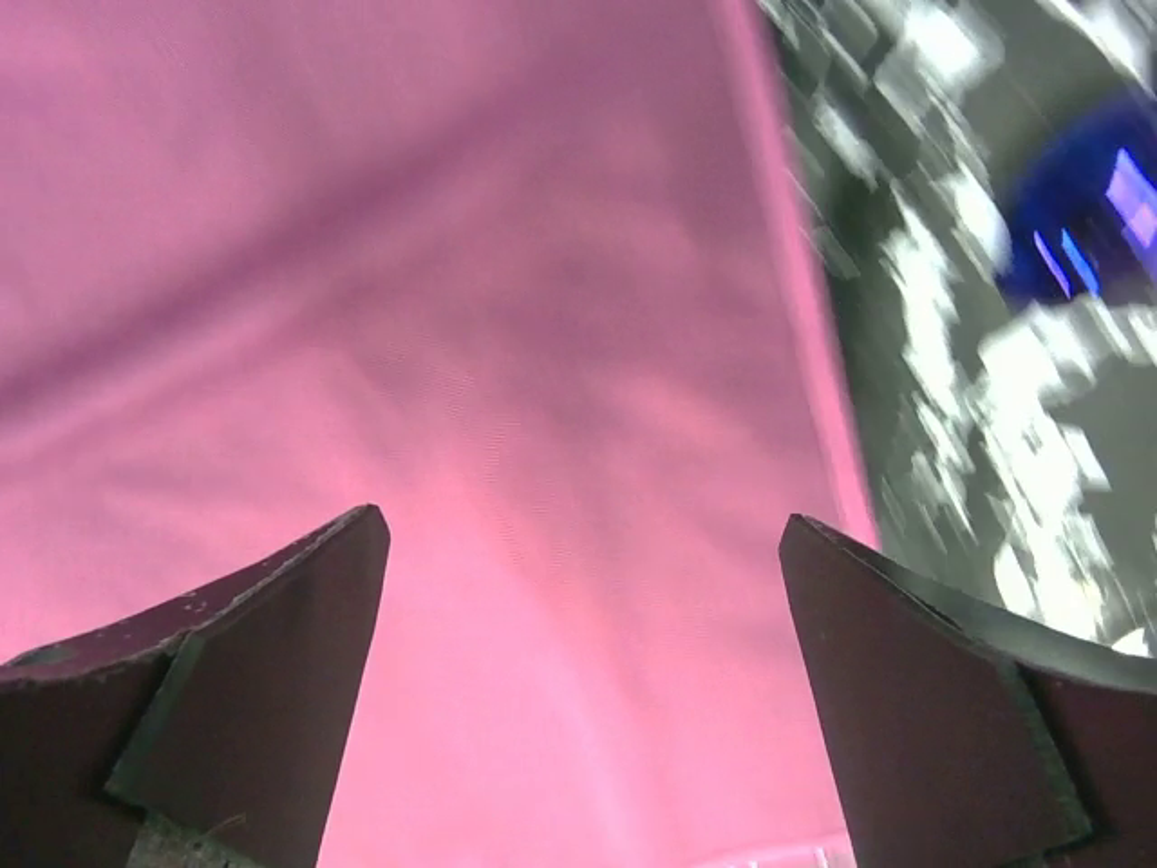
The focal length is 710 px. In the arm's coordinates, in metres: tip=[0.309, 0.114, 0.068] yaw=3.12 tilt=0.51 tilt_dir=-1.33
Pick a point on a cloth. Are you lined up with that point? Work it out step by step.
Cloth: at (456, 263)
Spot straight below the gripper: (608, 437)
Gap right in the image ≈ -0.040 m
Gap up in the image ≈ 0.048 m
Image right, in the arm's axes = (cos(yaw), sin(yaw)) = (cos(3.12), sin(3.12)) = (-1.000, 0.022)
Image up, in the arm's axes = (-sin(yaw), cos(yaw)) = (-0.022, -1.000)
Move = gap right × image right + gap up × image up = -0.040 × (-1.000, 0.022) + 0.048 × (-0.022, -1.000) = (0.039, -0.049) m
Goal = tip + move = (0.309, 0.114) + (0.039, -0.049) = (0.348, 0.065) m
Length of the move = √(0.039² + (-0.049)²) = 0.063 m
Lined up (within 0.02 m)? 0.063 ≥ 0.02, so no
